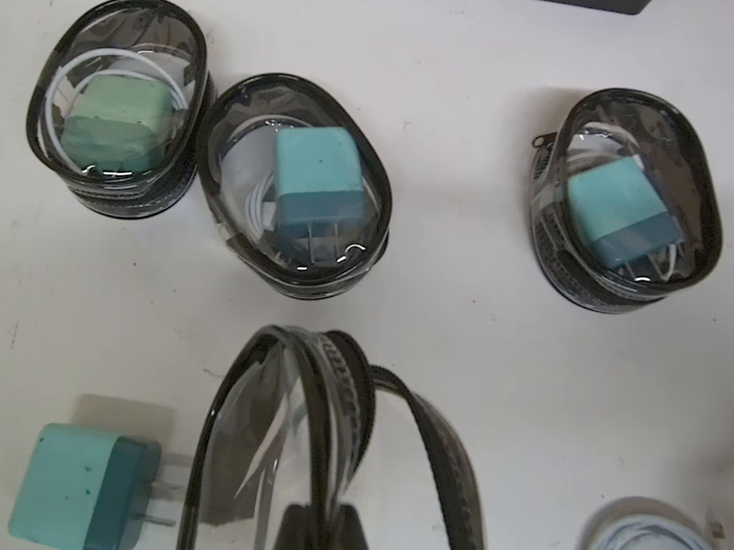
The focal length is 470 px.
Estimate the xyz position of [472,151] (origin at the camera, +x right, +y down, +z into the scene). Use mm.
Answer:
(58, -65, 268)

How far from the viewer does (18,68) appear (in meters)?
0.245

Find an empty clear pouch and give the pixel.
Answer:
[270,429]

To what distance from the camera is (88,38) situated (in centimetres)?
22.1

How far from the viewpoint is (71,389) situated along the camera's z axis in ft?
0.668

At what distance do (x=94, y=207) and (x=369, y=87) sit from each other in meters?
0.162

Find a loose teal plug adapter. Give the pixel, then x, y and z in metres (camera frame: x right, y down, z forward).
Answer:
(80, 501), at (-0.109, 0.081, 0.170)

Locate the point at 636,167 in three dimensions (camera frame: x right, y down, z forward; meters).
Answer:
(0.131, -0.050, 0.243)

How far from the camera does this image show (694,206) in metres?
0.239

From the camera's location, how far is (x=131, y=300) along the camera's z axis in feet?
0.716

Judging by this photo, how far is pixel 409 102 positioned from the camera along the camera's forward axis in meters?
0.271

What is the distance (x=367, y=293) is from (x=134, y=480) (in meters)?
0.128

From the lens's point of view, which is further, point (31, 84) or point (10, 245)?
point (31, 84)

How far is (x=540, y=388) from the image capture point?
23.6 cm

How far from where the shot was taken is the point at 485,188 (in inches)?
10.35

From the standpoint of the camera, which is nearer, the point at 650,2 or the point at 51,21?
the point at 51,21

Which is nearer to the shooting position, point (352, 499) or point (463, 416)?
point (352, 499)

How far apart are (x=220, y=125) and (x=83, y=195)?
75mm

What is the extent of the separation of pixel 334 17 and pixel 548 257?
181mm
